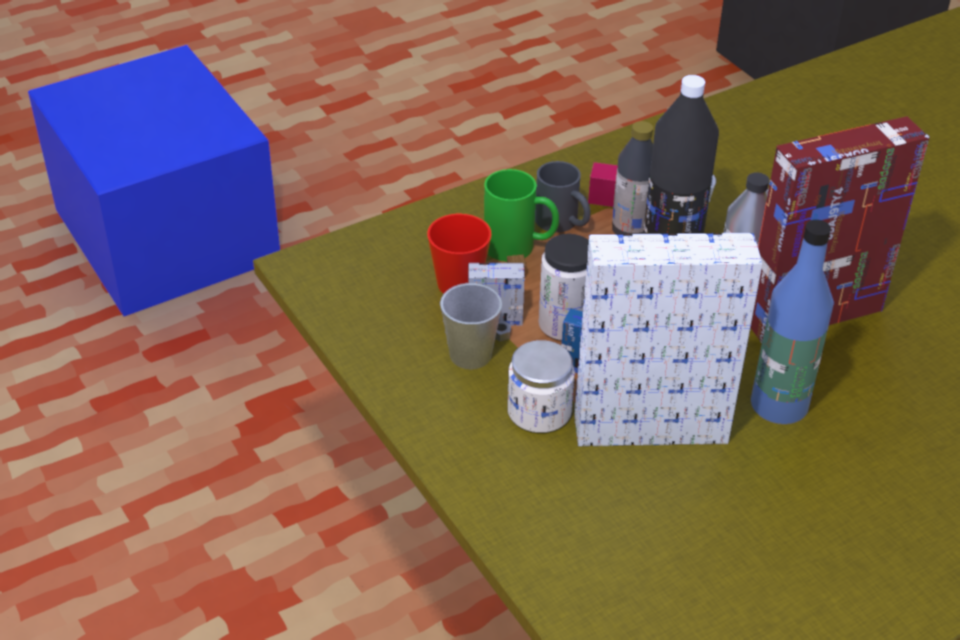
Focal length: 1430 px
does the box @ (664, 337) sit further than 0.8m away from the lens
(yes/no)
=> yes
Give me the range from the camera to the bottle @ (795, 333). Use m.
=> 1.78
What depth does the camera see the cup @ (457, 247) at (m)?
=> 2.08
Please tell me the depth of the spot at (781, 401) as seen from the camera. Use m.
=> 1.86
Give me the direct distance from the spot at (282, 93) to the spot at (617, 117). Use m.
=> 0.88
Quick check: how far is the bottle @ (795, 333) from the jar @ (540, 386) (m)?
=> 0.32
